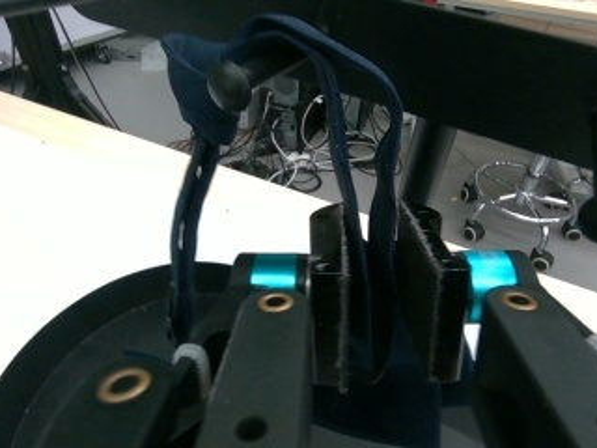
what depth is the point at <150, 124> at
Around 169.4 cm.
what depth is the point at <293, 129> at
Around 152.7 cm.
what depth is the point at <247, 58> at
Around 7.0 cm.
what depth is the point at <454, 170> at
Around 159.6 cm.
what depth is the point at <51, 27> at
Around 110.6 cm.
